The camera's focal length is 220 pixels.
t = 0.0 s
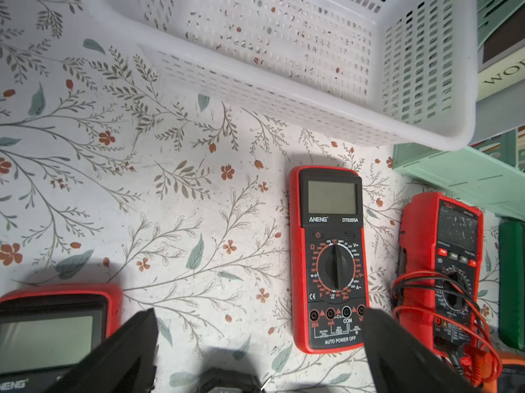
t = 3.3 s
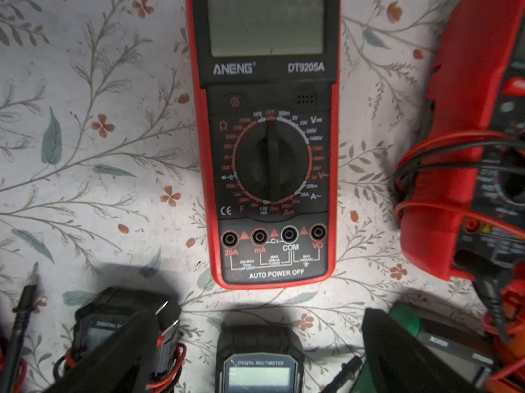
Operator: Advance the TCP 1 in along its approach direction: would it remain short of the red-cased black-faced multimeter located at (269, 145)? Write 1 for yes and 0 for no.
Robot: 1
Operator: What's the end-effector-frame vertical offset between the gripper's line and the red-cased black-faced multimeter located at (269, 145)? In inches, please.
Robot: Up by 2.1 in.
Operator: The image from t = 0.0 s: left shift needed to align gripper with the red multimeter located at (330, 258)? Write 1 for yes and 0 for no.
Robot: 0
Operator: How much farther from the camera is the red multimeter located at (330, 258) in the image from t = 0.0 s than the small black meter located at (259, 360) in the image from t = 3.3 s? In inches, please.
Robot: 3.3 in.
